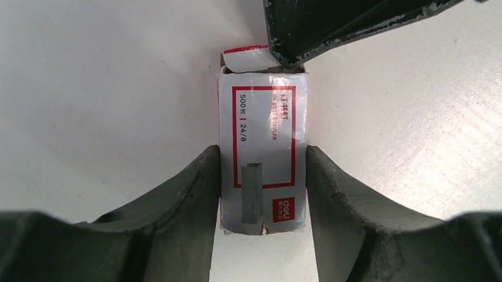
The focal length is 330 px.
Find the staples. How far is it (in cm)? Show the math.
Location: (262, 136)
Endpoints: (262, 71), (262, 234)
Apparent size = 234 - 71 = 163 px
Physical size: about 6.6 cm
Distance = focal length * physical size / apparent size = 330 * 6.6 / 163 = 13.4 cm
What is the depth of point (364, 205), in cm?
8.2
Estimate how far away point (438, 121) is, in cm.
14.5
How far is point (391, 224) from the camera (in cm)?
6.4
